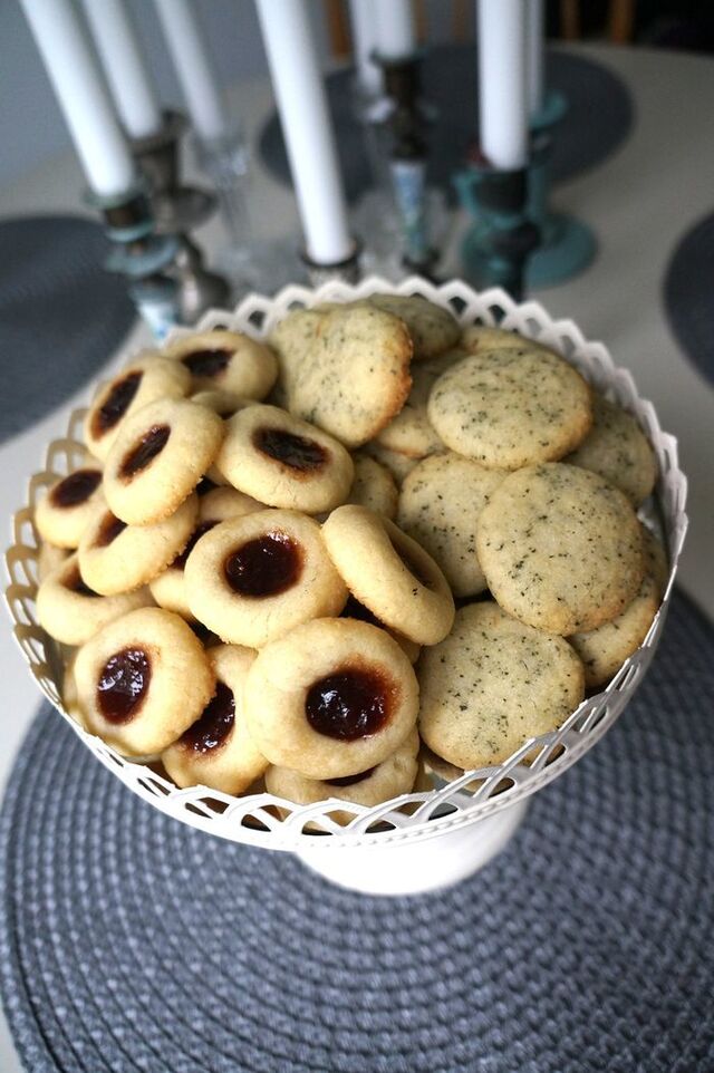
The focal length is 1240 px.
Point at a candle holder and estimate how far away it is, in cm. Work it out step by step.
Position in the image: (408, 161)
Edge pixels: (399, 58), (420, 274)
Size in the image = √((420 - 399)² + (274 - 58)²) = 217 px
Real size ≈ 12.6 cm
Depth = focal length × real size / size in the image = 1240 × 12.6 / 217 = 72.0 cm
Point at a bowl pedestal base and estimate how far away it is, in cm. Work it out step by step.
Position in the image: (416, 857)
Edge pixels: (320, 875), (512, 834)
Size in the image = √((512 - 320)² + (875 - 834)²) = 196 px
Real size ≈ 8.0 cm
Depth = focal length × real size / size in the image = 1240 × 8.0 / 196 = 50.6 cm
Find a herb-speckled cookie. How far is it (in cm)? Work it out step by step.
Position in the image: (560, 549)
Edge pixels: (504, 480), (614, 616)
Size in the image = √((614 - 504)² + (616 - 480)²) = 175 px
Real size ≈ 6.3 cm
Depth = focal length × real size / size in the image = 1240 × 6.3 / 175 = 44.6 cm
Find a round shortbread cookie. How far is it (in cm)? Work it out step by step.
Position in the image: (330, 697)
Edge pixels: (248, 719), (415, 677)
Size in the image = √((415 - 248)² + (719 - 677)²) = 172 px
Real size ≈ 5.7 cm
Depth = focal length × real size / size in the image = 1240 × 5.7 / 172 = 41.1 cm
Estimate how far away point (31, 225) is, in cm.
91.2
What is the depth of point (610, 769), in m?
0.542
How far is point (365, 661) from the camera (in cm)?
41.2
